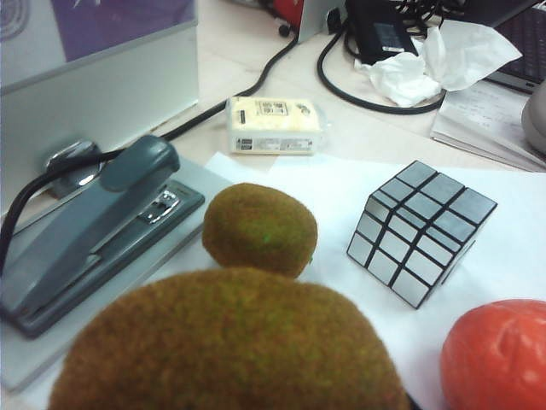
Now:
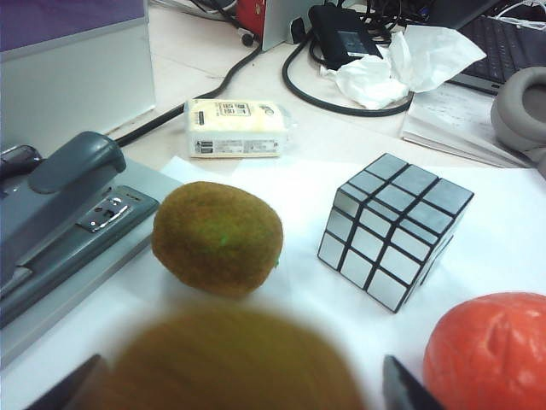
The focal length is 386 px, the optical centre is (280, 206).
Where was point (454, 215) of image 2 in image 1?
[477, 225]
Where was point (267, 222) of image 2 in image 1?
[305, 224]
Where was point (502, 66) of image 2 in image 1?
[538, 63]
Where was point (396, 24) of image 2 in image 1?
[433, 14]
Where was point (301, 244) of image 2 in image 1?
[332, 241]
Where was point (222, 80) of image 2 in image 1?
[259, 75]
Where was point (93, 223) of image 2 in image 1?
[150, 215]
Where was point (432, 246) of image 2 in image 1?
[454, 253]
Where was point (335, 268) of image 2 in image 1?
[363, 265]
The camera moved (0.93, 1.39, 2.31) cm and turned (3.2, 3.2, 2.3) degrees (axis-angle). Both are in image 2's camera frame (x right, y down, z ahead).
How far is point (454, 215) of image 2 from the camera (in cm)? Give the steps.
In image 1: (477, 225)
Lens distortion: small
Without the rotation = (477, 225) rotated by (-3.2, -3.2, -2.3) degrees = (452, 239)
Disparity in y = 239 − 215 = 24 px
Pixels from centre = 239 − 206 = 33 px
Depth = (focal length × move down − pixels from centre × move ahead) / disparity = (386 × 1.39 − 33 × 2.31) / 24 = (536.54 − 76.23) / 24 = 460.31 / 24 = 19.2 cm
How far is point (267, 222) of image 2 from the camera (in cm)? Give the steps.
In image 1: (305, 224)
Lens distortion: small
Without the rotation = (305, 224) rotated by (-3.2, -3.2, -2.3) degrees = (285, 245)
Disparity in y = 245 − 222 = 23 px
Pixels from centre = 245 − 206 = 39 px
Depth = (focal length × move down − pixels from centre × move ahead) / disparity = (386 × 1.39 − 39 × 2.31) / 23 = (536.54 − 90.09) / 23 = 446.45 / 23 = 19.4 cm
